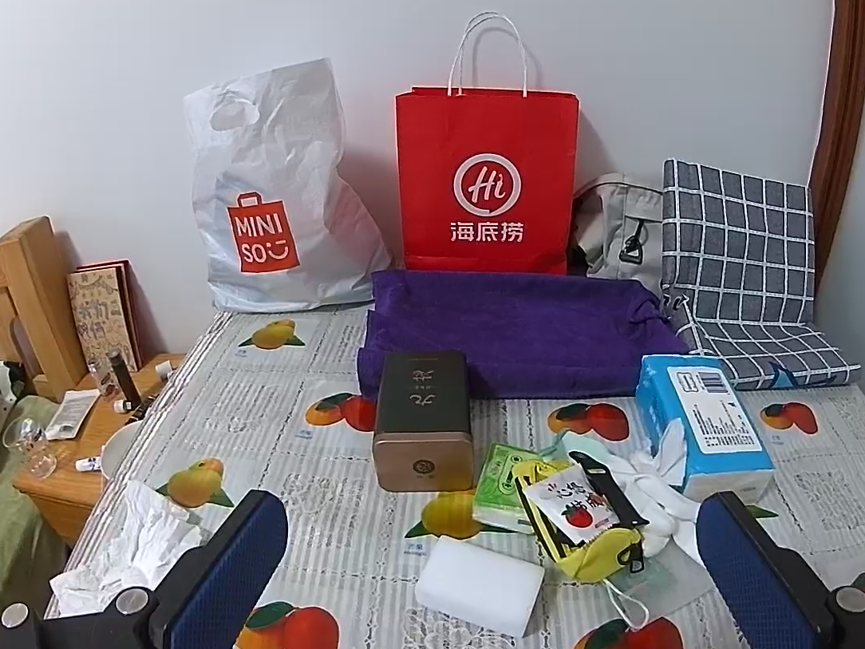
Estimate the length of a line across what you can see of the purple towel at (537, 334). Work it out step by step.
Actual size ≈ 35.7 cm
Edges: (367, 334), (673, 334)
Apparent size = 673 - 367 = 306 px
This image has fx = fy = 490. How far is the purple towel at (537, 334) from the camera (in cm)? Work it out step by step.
Distance from the camera = focal length * actual size / apparent size = 490 * 35.7 / 306 = 57.2 cm
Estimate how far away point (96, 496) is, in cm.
52.1
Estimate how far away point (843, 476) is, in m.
0.417
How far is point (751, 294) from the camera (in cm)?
61.5
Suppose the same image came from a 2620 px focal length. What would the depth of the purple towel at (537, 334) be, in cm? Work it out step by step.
Distance from the camera = focal length * actual size / apparent size = 2620 * 35.7 / 306 = 305.7 cm
